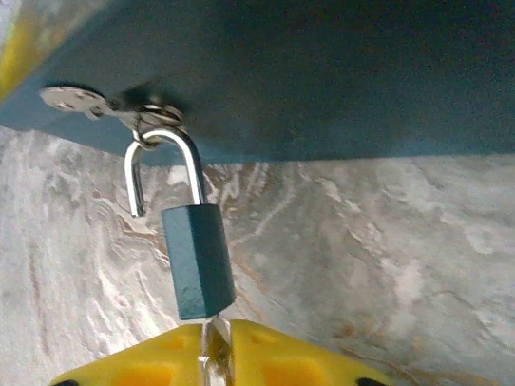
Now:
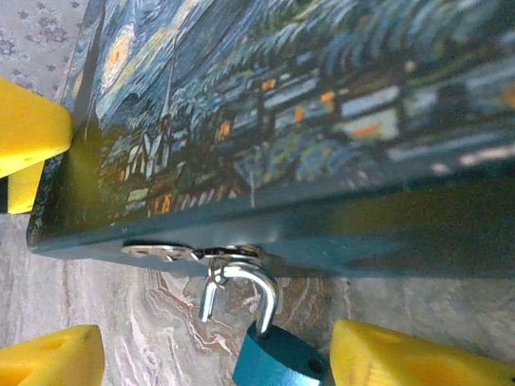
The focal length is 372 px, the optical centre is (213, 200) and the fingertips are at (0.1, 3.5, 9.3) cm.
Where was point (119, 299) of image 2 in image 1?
[86, 264]
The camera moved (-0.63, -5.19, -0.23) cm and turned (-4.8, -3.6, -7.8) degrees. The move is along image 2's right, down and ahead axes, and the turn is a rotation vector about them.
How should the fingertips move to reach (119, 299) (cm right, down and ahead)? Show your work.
In image 1: (86, 264)
Lens distortion: small
With the camera's turn undone = (86, 264) rotated by (4.8, 3.6, 7.8) degrees = (107, 216)
Parallax in y = 216 - 299 = -83 px
Pixels from centre = 216 - 200 = 16 px
Depth = (focal length · move down - pixels from centre · move ahead) / parallax = (372 · (-5.19) - 16 · (-0.23)) / (-83) = (-1930.68 - (-3.68)) / (-83) = -1927 / (-83) = 23.2 cm
Right of the camera = (x - centre x) · depth / focal length = (119 - 213) · 23.2 / 372 = -5.9 cm
Down from the camera = (y - centre y) · depth / focal length = (299 - 200) · 23.2 / 372 = 6.2 cm
Offset = (right, down, depth) - fingertips = (-5.9, 6.2, 23.2) - (0.1, 3.5, 9.3) = (-6.0, 2.7, 13.9) cm
Would the fingertips close on that exact spot? no
